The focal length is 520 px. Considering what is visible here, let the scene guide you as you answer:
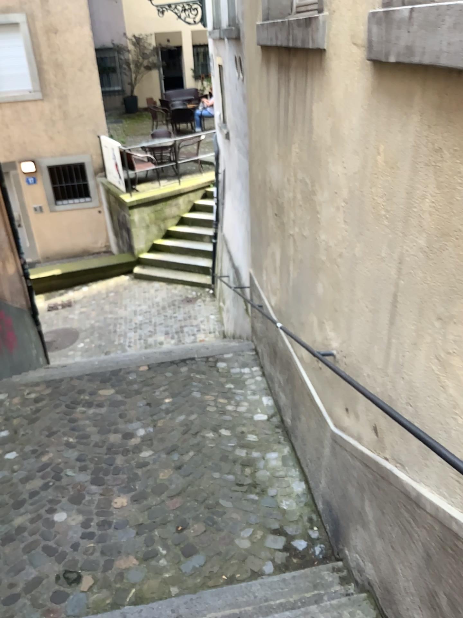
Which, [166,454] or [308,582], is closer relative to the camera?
[308,582]

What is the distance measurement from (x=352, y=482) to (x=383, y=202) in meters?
1.38

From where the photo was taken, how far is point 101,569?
289cm

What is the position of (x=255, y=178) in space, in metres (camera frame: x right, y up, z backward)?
(0.18, 0.89, -3.74)

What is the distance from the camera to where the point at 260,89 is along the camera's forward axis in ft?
11.1

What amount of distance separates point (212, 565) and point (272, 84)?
111 inches

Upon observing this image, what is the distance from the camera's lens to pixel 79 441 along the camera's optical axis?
3.89 metres

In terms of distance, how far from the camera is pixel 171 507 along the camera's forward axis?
10.8ft

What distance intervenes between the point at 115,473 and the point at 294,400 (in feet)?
4.38

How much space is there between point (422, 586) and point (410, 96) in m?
1.58

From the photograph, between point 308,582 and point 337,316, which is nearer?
point 337,316

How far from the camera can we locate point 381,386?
201 centimetres

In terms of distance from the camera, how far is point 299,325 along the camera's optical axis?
317 centimetres

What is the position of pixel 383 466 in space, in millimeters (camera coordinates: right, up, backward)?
(602, -644, -2037)

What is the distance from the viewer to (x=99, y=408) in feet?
14.0

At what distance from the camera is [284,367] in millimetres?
3668

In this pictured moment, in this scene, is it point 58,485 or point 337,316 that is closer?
point 337,316

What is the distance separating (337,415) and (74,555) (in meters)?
1.73

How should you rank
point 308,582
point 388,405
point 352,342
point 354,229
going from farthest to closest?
point 308,582
point 352,342
point 354,229
point 388,405

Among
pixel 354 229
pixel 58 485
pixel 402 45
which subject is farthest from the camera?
pixel 58 485

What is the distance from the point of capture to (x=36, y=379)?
4754mm

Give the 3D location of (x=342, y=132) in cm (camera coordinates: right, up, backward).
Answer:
(45, 69, -210)

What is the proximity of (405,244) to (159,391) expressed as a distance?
3.18m
